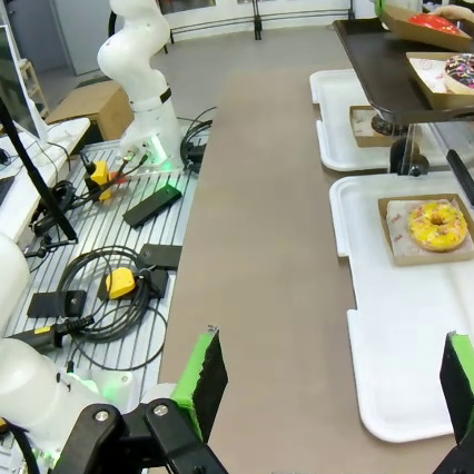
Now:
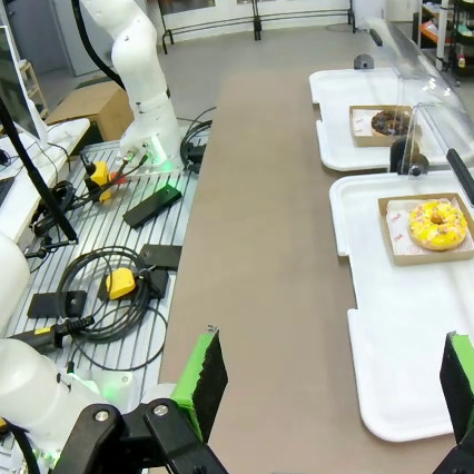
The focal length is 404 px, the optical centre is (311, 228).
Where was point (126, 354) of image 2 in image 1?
[126, 353]
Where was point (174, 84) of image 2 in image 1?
[174, 83]
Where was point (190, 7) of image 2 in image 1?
[191, 6]
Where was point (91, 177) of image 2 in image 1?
[91, 176]
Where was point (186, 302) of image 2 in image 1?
[186, 302]
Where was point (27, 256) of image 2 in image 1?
[27, 255]
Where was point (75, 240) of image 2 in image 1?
[74, 240]
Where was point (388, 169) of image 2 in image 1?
[389, 170]
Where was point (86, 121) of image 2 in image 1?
[86, 121]
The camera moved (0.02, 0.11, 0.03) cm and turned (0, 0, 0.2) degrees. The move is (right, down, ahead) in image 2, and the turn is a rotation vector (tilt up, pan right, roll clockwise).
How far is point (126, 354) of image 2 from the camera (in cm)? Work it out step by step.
In image 1: (126, 353)
Lens distortion: too large to triangulate
Estimated depth ≈ 67.2 cm
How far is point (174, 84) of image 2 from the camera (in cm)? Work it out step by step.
In image 1: (174, 83)
Lens distortion: too large to triangulate
Estimated depth ≈ 321.9 cm
